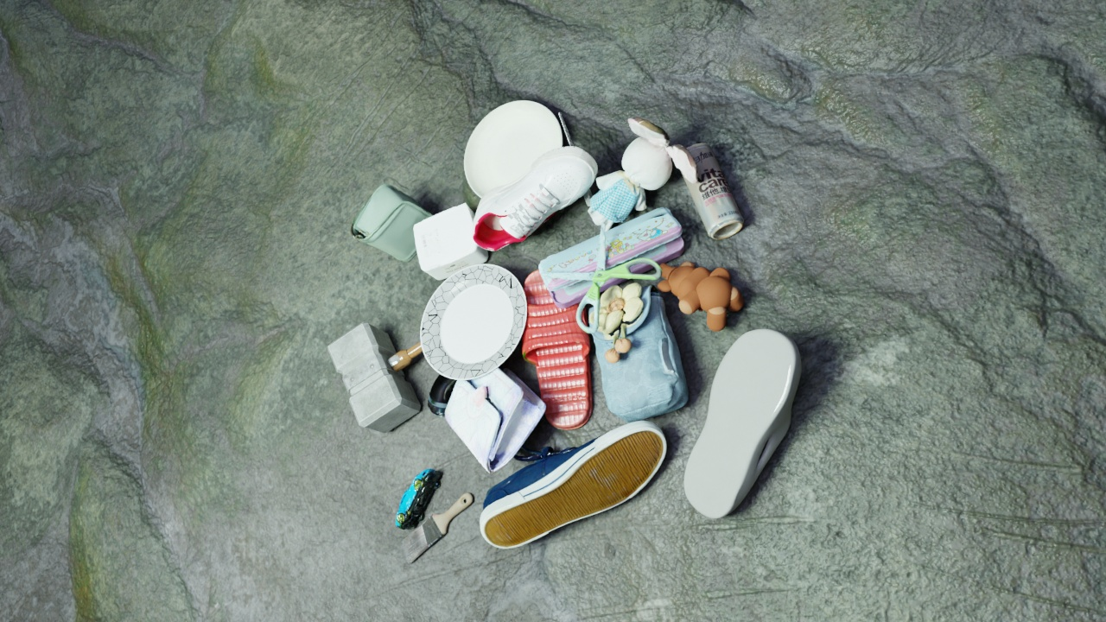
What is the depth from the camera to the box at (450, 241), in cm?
133.2
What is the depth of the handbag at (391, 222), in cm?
134.0
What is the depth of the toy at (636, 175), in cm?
118.1
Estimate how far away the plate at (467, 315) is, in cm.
122.6
